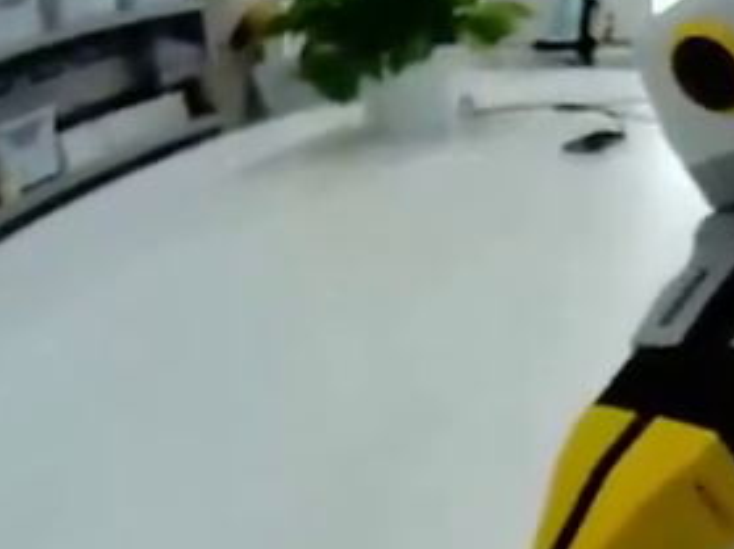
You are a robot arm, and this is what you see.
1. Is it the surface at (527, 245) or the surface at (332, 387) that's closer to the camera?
the surface at (332, 387)
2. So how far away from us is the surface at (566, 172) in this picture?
19.7 inches
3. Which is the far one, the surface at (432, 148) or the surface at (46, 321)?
the surface at (432, 148)
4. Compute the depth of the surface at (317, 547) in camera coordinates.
6.5 inches
